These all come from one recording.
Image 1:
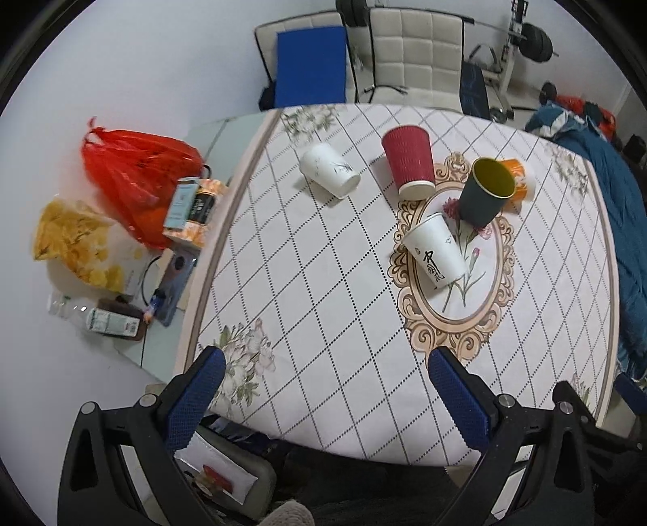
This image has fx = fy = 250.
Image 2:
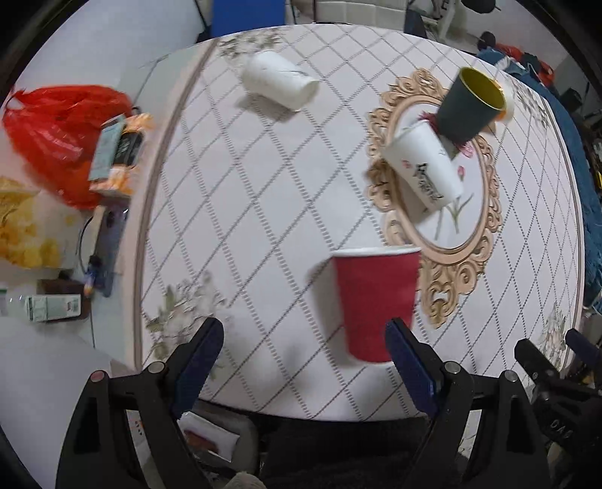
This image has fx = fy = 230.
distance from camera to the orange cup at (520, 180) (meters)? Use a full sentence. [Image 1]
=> The distance between the lens and the orange cup at (520, 180) is 0.284 metres.
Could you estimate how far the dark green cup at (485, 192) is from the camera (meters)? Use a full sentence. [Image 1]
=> The camera is separated from the dark green cup at (485, 192) by 0.259 metres.
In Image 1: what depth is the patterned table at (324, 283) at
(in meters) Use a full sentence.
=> Measured from the camera, the patterned table at (324, 283) is 0.376 metres away.
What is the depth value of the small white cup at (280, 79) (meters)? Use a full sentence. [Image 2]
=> The small white cup at (280, 79) sits 0.222 metres from the camera.
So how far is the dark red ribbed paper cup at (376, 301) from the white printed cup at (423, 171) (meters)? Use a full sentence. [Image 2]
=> Measured in 3D, the distance from the dark red ribbed paper cup at (376, 301) to the white printed cup at (423, 171) is 0.138 metres.
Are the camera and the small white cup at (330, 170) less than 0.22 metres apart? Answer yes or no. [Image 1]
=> No
